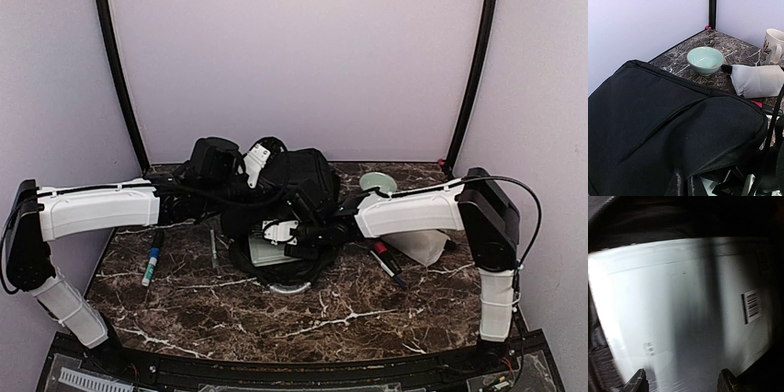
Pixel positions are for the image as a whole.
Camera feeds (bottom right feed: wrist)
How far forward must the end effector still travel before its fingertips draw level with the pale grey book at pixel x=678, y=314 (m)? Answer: 0.037 metres from the fingertips.
